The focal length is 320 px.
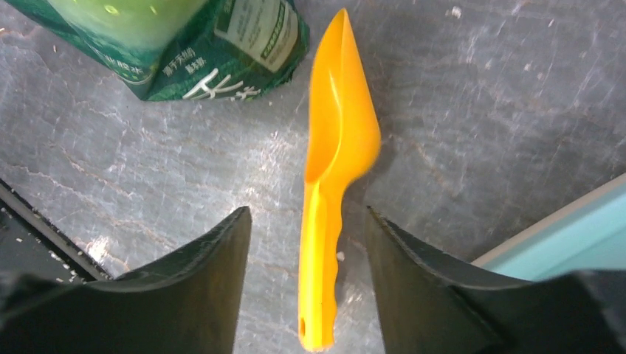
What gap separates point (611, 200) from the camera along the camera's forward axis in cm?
13.5

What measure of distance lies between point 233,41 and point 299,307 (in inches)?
7.20

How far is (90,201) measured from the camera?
0.303 m

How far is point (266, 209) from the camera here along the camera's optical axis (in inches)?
10.48

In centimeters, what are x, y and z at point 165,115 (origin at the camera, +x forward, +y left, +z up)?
(28.5, 13.1, 5.6)

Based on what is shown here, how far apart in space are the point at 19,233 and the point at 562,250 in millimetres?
444

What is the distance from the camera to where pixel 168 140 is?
28.4cm

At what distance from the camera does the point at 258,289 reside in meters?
0.269

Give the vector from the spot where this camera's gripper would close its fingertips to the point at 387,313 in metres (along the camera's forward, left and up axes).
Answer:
(-0.042, -0.028, -0.028)

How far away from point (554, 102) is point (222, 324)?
0.830ft

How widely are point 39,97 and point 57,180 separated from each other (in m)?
0.085

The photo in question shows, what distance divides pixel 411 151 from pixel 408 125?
0.020 metres

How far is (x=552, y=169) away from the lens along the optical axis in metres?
0.222

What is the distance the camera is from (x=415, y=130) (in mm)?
241

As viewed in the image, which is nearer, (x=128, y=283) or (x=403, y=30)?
(x=128, y=283)

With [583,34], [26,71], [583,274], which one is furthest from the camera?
[26,71]

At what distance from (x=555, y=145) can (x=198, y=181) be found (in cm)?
27.8

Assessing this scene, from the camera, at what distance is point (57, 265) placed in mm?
310

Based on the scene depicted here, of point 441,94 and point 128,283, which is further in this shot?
point 441,94

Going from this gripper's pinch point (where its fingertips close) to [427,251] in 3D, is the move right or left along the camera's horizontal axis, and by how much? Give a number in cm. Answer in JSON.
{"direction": "right", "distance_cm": 3.6}

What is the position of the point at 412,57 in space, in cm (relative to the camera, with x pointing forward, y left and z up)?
(24.0, -7.6, 9.2)

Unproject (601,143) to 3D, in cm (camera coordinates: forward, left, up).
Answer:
(21.6, -19.8, 2.4)

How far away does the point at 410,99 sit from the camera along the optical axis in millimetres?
241

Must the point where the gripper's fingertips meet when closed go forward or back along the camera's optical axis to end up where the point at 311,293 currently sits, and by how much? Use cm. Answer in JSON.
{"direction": "forward", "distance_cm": 7.4}

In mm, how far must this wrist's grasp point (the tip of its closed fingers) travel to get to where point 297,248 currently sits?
119

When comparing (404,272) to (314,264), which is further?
(314,264)

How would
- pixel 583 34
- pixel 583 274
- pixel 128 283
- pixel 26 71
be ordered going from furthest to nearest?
1. pixel 26 71
2. pixel 583 34
3. pixel 128 283
4. pixel 583 274
